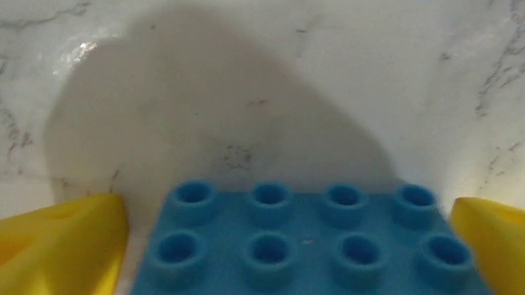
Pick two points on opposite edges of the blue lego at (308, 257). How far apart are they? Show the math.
Physical size: about 6.0 cm
Endpoints: (144, 257), (471, 257)
Apparent size = 471 - 144 = 327 px
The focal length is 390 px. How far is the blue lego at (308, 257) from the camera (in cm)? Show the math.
Distance from the camera = focal length * physical size / apparent size = 390 * 6.0 / 327 = 7.2 cm
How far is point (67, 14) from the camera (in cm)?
7.4
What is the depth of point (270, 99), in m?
0.083
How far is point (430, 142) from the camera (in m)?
0.088
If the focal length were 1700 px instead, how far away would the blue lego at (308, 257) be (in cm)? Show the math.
Distance from the camera = focal length * physical size / apparent size = 1700 * 6.0 / 327 = 31.2 cm
